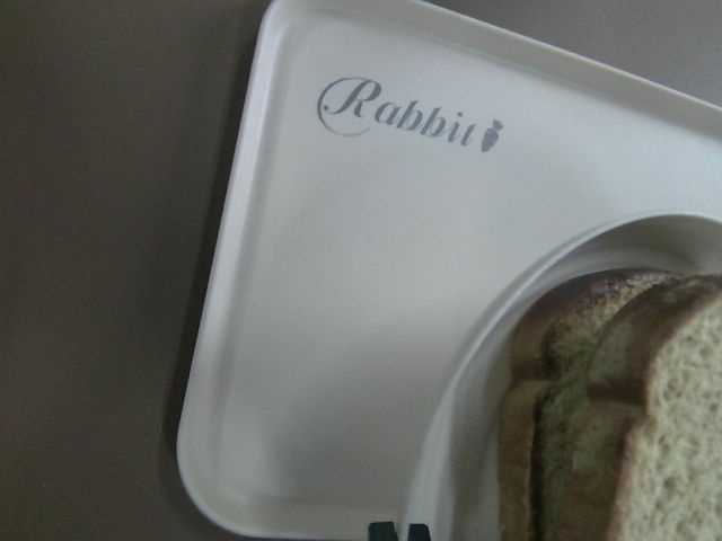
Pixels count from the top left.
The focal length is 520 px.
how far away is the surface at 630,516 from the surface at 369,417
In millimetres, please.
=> 116
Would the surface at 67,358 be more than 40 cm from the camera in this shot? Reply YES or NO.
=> NO
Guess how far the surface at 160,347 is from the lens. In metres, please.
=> 0.202
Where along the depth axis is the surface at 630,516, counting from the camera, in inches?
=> 4.8
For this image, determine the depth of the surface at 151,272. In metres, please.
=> 0.203
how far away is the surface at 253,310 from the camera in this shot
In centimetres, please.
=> 21.0
